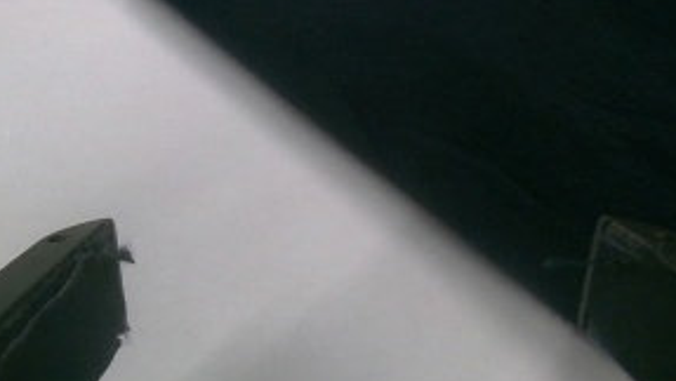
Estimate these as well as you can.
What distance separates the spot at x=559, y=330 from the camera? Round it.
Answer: roughly 15 centimeters
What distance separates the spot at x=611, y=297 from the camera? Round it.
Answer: roughly 9 centimeters
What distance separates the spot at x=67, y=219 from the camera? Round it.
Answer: roughly 15 centimeters
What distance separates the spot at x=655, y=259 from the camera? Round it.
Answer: roughly 8 centimeters
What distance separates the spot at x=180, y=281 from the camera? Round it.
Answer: roughly 15 centimeters
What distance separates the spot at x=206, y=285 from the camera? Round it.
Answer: roughly 15 centimeters
